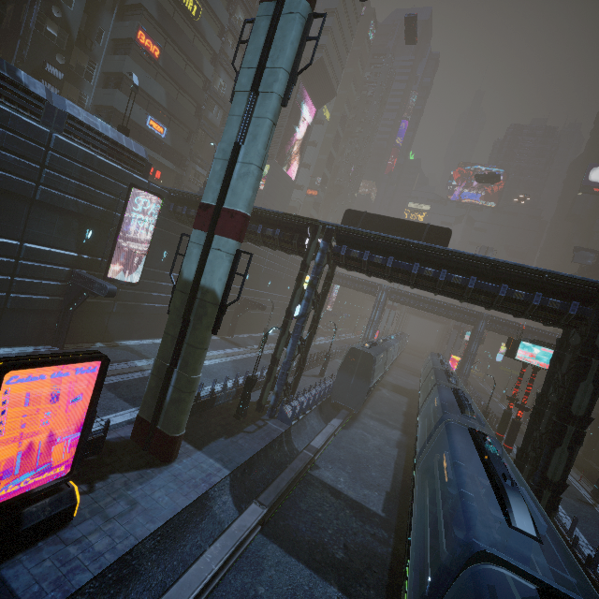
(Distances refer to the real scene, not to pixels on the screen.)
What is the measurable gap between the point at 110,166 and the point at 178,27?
2105 centimetres

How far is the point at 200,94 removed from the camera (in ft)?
110

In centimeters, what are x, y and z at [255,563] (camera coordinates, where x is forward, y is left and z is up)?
(1006, 149, -888)

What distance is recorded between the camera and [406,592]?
7707mm

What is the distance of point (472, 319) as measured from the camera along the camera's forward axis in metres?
40.4

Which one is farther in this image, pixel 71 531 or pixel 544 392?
pixel 544 392

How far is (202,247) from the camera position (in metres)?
11.7

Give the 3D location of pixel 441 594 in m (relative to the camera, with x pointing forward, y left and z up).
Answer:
(5.79, -2.74, -5.71)

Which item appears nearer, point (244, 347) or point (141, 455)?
point (141, 455)

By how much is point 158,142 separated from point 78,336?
2186cm

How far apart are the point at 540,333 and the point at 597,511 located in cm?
2261

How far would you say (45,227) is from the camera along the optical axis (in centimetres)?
1667

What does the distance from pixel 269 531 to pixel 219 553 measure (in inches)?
112

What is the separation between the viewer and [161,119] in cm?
3072

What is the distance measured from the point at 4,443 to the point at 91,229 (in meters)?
12.9

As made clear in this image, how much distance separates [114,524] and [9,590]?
238 centimetres

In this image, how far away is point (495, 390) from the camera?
59.5 m

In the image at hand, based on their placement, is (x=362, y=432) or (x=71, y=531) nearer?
(x=71, y=531)

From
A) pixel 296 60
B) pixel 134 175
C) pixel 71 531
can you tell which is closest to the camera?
pixel 71 531

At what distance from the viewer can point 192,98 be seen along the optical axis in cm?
3300

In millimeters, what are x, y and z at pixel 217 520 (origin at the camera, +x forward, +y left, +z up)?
(10961, 2997, -8101)

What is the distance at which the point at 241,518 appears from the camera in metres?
10.8

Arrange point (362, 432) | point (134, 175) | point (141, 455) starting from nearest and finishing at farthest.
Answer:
1. point (141, 455)
2. point (134, 175)
3. point (362, 432)
